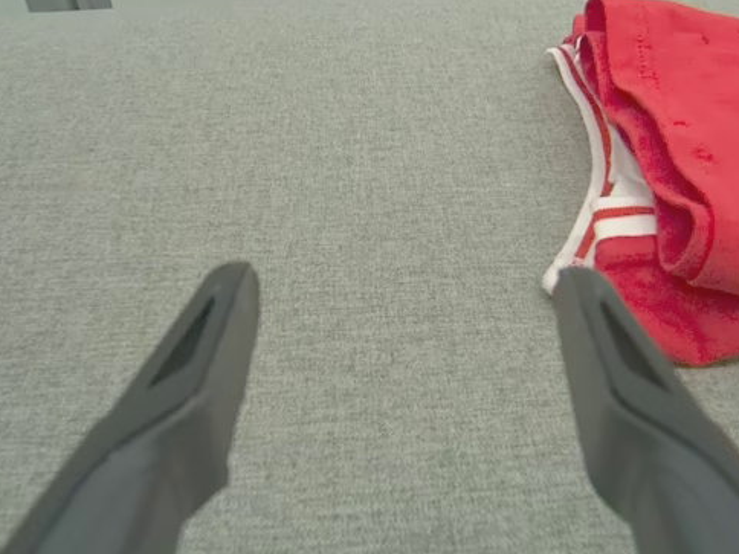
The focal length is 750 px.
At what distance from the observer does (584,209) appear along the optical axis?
241mm

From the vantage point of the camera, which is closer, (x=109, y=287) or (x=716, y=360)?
(x=716, y=360)

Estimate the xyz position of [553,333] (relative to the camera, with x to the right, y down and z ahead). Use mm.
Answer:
(50, 15, 207)

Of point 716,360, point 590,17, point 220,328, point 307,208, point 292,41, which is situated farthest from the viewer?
point 292,41

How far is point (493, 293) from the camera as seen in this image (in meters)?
0.217

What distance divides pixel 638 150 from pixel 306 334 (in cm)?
11.0

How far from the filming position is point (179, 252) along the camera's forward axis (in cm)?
23.0

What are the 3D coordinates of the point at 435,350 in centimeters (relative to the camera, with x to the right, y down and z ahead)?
(1.8, 1.9, 20.4)

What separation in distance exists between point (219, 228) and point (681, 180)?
13.8 cm

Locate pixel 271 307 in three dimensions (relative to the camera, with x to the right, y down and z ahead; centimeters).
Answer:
(-2.8, 0.8, 21.5)

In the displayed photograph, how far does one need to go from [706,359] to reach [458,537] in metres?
0.082

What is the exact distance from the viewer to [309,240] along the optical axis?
23.4 centimetres

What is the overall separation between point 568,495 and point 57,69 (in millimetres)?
275

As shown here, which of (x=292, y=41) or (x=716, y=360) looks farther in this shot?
(x=292, y=41)

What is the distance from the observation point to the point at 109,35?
1.166ft

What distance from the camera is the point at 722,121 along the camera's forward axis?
23.4cm

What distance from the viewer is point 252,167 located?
0.262 m

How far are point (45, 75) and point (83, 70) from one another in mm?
16

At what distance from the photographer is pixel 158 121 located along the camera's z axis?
28.5 centimetres

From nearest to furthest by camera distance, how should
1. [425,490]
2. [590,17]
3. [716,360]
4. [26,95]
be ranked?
[425,490], [716,360], [590,17], [26,95]

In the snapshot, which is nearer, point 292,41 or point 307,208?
point 307,208

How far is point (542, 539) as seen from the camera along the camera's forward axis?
0.168 m

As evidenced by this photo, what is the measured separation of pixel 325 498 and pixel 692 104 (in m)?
0.172
